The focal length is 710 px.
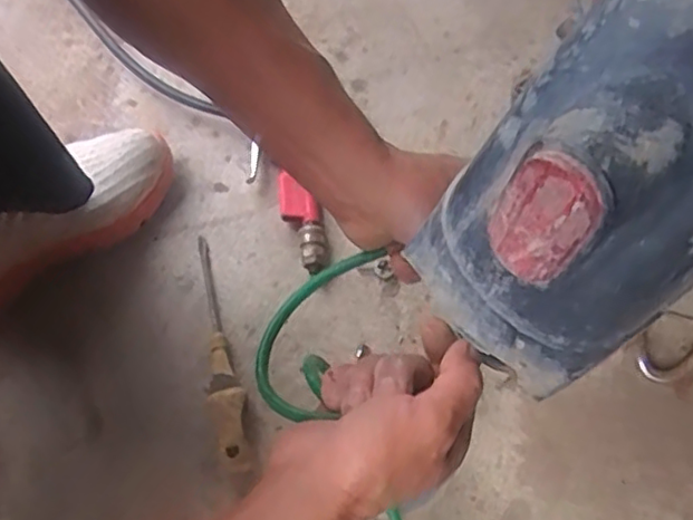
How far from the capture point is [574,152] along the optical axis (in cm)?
23.5

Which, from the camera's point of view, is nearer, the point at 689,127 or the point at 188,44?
the point at 689,127

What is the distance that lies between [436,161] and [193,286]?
31.5cm

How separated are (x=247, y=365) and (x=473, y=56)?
400 mm

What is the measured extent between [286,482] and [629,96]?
9.10 inches

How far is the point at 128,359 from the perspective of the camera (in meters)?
0.630

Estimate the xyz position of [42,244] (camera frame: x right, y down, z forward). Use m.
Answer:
(-0.270, -0.013, 0.635)

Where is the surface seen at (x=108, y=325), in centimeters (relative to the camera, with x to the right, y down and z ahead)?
(-21.6, 5.9, 64.8)

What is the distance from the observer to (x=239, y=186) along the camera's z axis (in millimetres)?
692

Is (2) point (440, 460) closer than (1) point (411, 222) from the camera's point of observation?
Yes

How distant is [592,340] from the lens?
29.7 cm

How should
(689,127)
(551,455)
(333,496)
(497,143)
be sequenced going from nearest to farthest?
1. (689,127)
2. (497,143)
3. (333,496)
4. (551,455)

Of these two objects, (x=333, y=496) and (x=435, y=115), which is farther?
(x=435, y=115)

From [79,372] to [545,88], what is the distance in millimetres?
508

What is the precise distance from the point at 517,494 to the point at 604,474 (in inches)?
2.98

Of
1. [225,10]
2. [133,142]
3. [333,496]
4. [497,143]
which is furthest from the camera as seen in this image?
[133,142]

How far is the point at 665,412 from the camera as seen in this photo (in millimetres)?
611

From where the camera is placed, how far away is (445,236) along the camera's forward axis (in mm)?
322

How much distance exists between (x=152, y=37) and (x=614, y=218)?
10.92 inches

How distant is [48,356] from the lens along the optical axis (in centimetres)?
65.0

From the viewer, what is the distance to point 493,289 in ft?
1.005

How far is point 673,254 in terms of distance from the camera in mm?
260

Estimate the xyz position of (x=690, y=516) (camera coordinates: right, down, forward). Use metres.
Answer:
(0.279, 0.208, 0.579)
